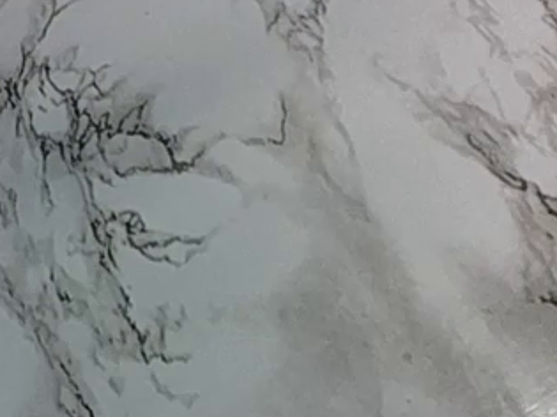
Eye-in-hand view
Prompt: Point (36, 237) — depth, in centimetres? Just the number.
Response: 17.6

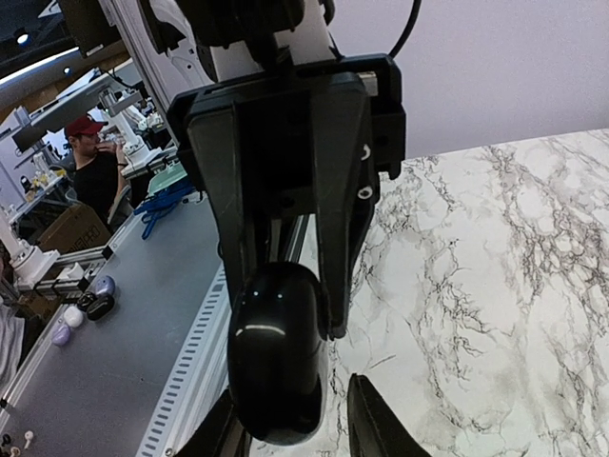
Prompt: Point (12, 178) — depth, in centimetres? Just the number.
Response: 238.5

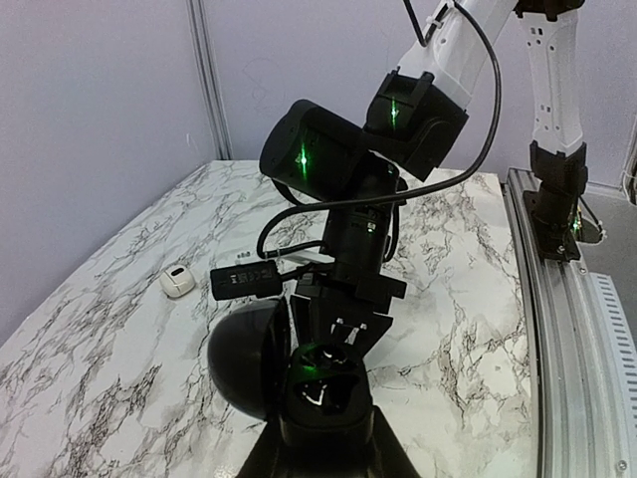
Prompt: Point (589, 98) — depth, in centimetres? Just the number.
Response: 48.2

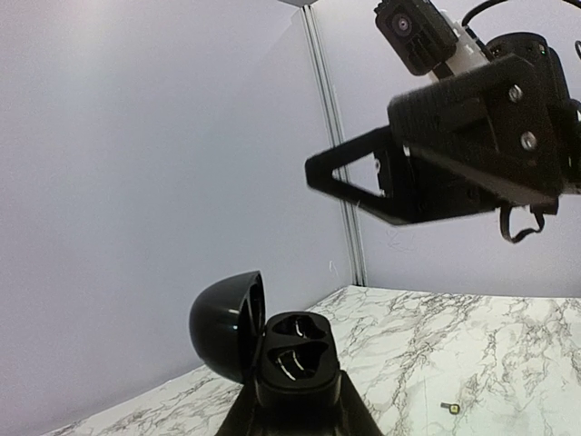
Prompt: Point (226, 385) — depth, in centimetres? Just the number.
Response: 51.3

